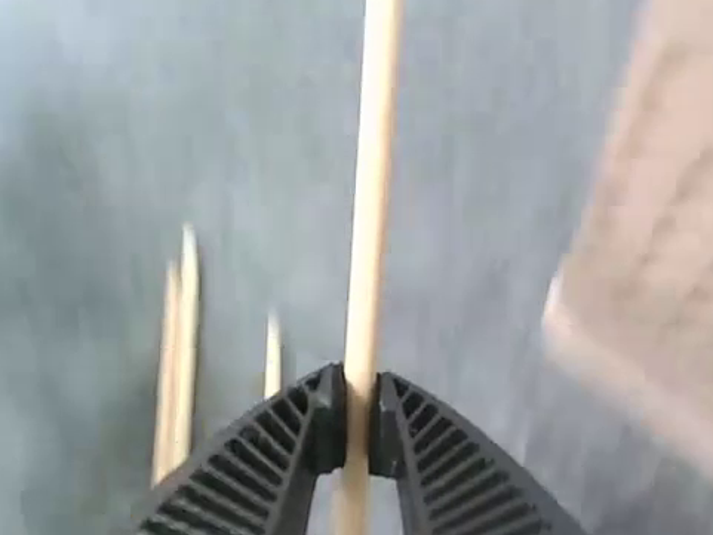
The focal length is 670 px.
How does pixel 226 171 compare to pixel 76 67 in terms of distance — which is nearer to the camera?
pixel 226 171

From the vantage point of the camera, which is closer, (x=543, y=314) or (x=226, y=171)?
(x=543, y=314)

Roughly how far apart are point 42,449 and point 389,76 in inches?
8.46

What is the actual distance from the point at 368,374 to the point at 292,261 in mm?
171

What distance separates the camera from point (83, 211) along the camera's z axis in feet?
1.054

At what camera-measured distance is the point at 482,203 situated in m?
0.302

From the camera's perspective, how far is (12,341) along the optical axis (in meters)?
0.290

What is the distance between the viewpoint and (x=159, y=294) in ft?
0.965

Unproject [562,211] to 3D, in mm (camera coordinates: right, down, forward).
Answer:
(93, -25, 295)

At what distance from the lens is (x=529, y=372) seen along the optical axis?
0.254 m

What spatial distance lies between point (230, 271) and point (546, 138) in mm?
161

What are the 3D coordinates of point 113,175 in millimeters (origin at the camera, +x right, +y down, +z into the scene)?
(-116, -44, 332)

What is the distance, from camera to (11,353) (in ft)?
0.943

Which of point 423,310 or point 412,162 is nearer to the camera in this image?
point 423,310

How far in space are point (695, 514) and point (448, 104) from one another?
215 millimetres

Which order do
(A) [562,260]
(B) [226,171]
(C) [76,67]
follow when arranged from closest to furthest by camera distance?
(A) [562,260], (B) [226,171], (C) [76,67]

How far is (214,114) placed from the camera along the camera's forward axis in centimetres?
34.9

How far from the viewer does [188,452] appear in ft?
0.843

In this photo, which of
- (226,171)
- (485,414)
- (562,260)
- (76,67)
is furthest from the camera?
(76,67)

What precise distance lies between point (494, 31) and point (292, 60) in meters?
0.110

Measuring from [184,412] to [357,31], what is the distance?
0.224 m

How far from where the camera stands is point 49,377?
28.0 cm

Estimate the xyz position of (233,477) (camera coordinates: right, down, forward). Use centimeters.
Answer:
(-1.8, 3.1, 9.9)
